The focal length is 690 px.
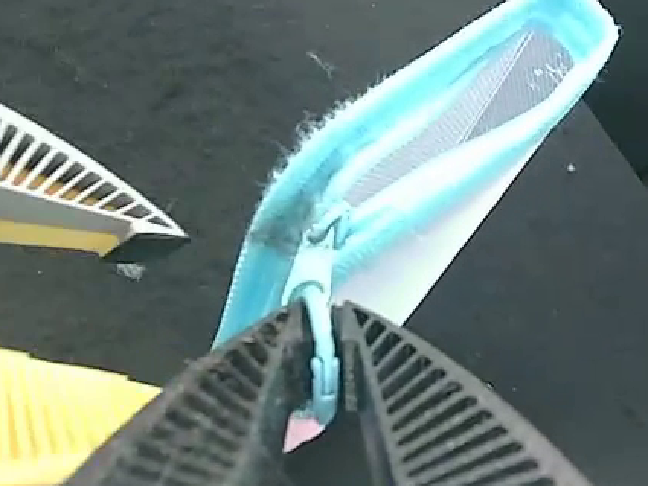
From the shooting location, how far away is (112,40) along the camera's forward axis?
1.276 feet

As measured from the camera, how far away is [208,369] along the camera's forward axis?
0.11 metres

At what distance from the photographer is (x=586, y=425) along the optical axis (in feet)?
1.23

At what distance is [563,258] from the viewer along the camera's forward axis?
1.383ft

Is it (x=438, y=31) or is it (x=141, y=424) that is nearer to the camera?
(x=141, y=424)

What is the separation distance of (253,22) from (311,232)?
30.2 centimetres

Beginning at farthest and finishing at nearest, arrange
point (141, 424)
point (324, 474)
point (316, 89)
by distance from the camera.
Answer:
1. point (316, 89)
2. point (324, 474)
3. point (141, 424)

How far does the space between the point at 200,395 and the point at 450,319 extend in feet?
0.95

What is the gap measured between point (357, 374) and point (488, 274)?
29.6cm

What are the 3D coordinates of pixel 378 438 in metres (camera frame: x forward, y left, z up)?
(0.101, -0.008, -0.028)

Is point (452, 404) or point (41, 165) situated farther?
point (41, 165)

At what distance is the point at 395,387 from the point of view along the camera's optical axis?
0.11m

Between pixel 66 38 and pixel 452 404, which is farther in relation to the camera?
pixel 66 38

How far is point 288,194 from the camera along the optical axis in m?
0.16

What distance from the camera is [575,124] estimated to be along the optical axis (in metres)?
0.48

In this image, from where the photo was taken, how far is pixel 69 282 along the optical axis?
325 mm

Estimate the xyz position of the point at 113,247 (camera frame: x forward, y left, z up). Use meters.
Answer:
(0.214, 0.063, -0.001)

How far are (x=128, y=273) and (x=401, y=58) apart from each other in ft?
0.76

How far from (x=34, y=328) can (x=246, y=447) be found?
245mm

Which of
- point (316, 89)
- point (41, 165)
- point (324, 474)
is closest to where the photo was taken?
point (41, 165)

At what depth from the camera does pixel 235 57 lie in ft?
1.34

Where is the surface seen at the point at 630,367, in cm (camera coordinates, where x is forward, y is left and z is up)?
(40.0, -17.9, -7.3)

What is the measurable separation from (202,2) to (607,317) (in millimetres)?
311
